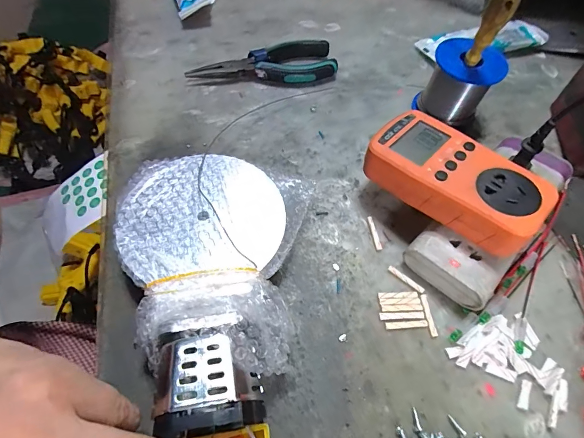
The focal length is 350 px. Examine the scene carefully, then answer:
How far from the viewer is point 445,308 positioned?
25.9cm

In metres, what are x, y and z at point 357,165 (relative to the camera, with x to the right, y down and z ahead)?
(0.061, -0.050, 0.322)

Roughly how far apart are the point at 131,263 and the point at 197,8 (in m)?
0.34

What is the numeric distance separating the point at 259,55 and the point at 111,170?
193mm

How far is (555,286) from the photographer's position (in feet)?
0.90

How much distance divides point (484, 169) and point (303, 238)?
143 millimetres

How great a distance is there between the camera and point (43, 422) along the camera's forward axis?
0.13 m

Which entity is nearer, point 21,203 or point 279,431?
point 279,431

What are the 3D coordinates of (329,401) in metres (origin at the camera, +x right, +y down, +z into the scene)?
(0.024, 0.116, 0.219)

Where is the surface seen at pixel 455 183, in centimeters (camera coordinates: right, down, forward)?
(11.4, -2.5, 24.1)

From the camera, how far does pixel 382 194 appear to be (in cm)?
31.0

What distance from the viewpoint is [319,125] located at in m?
0.35

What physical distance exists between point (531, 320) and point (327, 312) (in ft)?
0.50

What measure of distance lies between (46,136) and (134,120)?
1.14m

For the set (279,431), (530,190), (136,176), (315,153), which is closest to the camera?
(279,431)

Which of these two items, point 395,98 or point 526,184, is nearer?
point 526,184

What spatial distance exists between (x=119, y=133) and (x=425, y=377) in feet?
1.07

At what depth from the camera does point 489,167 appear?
25.1 centimetres

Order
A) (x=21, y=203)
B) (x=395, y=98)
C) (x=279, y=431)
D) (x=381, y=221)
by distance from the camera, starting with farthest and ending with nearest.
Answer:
1. (x=21, y=203)
2. (x=395, y=98)
3. (x=381, y=221)
4. (x=279, y=431)

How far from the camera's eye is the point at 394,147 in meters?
0.26

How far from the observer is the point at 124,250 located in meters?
0.23

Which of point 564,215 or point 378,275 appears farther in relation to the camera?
point 564,215

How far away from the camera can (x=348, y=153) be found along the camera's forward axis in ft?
1.08
